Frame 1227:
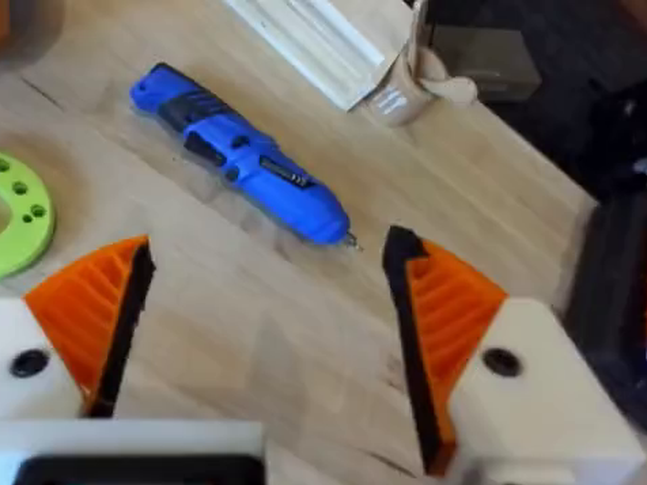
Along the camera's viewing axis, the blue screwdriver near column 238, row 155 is 0.396 m out.
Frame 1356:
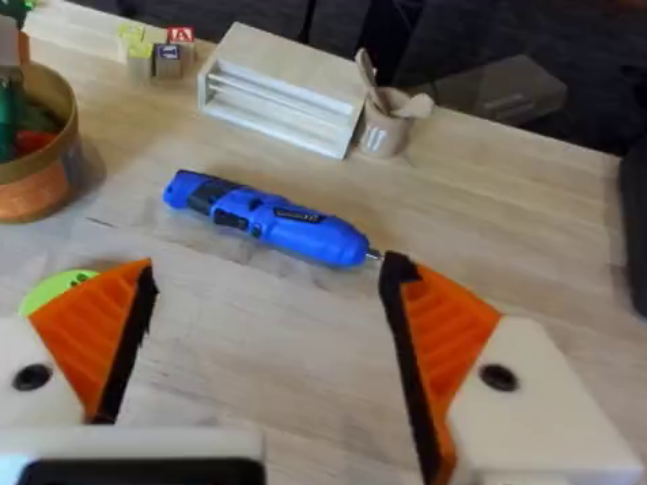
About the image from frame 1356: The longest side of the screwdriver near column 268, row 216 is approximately 0.208 m.
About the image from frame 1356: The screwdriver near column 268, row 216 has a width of 0.048 m.
